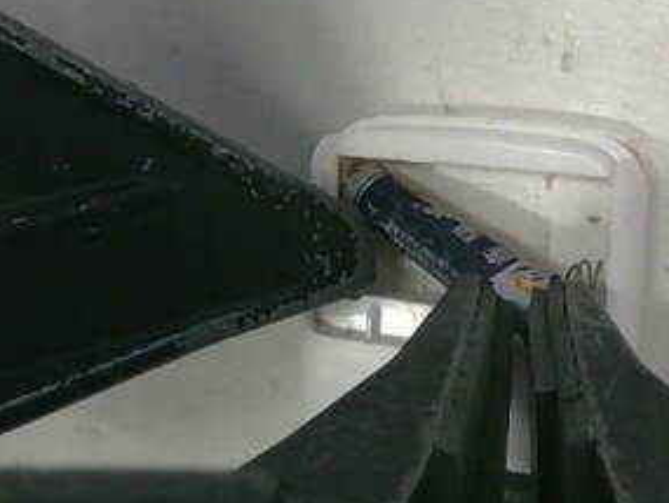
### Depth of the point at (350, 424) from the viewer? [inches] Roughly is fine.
around 4 inches

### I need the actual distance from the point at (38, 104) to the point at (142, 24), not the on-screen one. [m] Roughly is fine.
around 0.06 metres

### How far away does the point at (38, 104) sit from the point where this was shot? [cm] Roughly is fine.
around 14 centimetres

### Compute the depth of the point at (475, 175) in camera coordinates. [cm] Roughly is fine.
around 17 centimetres

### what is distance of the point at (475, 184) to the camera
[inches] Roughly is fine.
around 7 inches

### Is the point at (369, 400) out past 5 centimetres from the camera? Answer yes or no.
yes

